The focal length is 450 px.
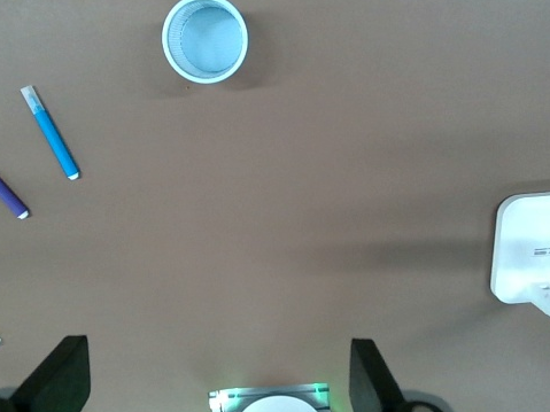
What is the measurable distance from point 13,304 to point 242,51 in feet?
1.72

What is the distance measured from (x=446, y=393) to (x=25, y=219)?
71.1cm

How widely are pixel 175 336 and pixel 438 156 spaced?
472 mm

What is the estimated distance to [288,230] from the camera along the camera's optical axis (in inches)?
25.17

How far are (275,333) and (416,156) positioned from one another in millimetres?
339

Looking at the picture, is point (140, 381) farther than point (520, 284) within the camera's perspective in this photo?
Yes

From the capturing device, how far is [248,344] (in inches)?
27.75

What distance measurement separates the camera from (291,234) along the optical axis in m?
0.64

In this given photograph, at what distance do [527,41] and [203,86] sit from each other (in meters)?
0.41

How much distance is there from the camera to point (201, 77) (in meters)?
0.48

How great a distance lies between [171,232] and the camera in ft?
2.08

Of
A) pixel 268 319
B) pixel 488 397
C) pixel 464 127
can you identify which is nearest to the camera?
pixel 464 127

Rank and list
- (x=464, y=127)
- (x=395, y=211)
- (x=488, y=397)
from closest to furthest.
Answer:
1. (x=464, y=127)
2. (x=395, y=211)
3. (x=488, y=397)

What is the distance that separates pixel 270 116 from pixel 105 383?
51.0 cm

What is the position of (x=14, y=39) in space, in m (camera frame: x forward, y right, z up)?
(0.534, -0.329, 0.210)

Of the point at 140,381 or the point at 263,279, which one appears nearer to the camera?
the point at 263,279

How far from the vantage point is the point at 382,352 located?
0.72 m

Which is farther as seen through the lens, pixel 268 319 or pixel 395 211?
pixel 268 319

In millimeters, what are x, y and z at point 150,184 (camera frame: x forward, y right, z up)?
(607, -172, 30)

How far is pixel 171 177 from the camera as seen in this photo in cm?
60.5

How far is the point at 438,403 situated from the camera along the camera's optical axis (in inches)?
29.89

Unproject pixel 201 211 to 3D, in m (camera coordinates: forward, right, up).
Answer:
(0.624, -0.104, -0.008)

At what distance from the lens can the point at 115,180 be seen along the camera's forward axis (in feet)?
1.98
